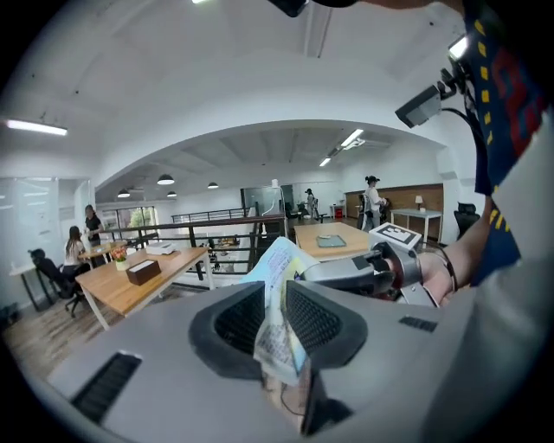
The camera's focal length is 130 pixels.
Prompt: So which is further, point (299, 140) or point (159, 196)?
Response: Point (159, 196).

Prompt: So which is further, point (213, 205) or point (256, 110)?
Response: Point (213, 205).

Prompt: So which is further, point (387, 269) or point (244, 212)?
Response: Point (244, 212).

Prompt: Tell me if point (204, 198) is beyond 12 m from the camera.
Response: No.

